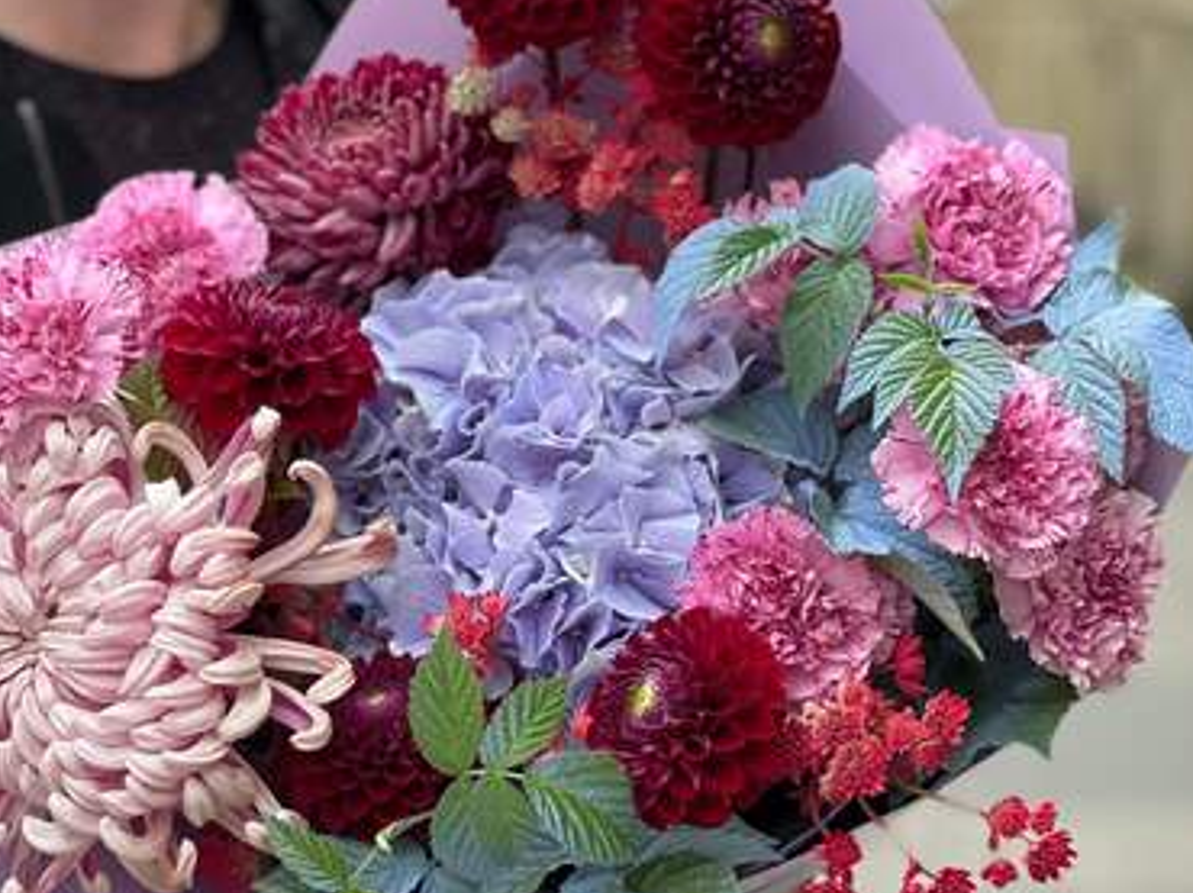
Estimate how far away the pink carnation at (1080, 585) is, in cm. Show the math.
Endpoints: (1010, 633), (1159, 516)
True size: about 10.4 cm
Apparent size = sqrt((1159 - 1010)^2 + (633 - 516)^2) = 189 px
Focal length: about 3770 px
Depth = focal length * true size / apparent size = 3770 * 10.4 / 189 = 207.4 cm
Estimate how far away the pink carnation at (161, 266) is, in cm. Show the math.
Endpoints: (132, 323), (267, 233)
True size: about 9.3 cm
Apparent size = sqrt((267 - 132)^2 + (323 - 233)^2) = 162 px
Depth = focal length * true size / apparent size = 3770 * 9.3 / 162 = 216.4 cm
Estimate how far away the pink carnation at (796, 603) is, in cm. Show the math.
Endpoints: (710, 530), (871, 666)
True size: about 11.3 cm
Apparent size = sqrt((871 - 710)^2 + (666 - 530)^2) = 211 px
Depth = focal length * true size / apparent size = 3770 * 11.3 / 211 = 201.9 cm
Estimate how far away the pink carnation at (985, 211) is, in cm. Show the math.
Endpoints: (877, 225), (1074, 224)
True size: about 11.0 cm
Apparent size = sqrt((1074 - 877)^2 + (225 - 224)^2) = 197 px
Depth = focal length * true size / apparent size = 3770 * 11.0 / 197 = 210.5 cm
